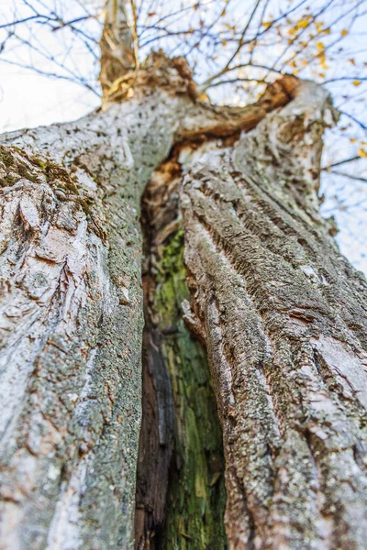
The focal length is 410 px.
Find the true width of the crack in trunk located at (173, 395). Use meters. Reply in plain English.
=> Maybe 0.17 m.
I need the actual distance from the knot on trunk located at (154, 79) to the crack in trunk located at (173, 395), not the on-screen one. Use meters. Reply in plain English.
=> Roughly 1.41 m.
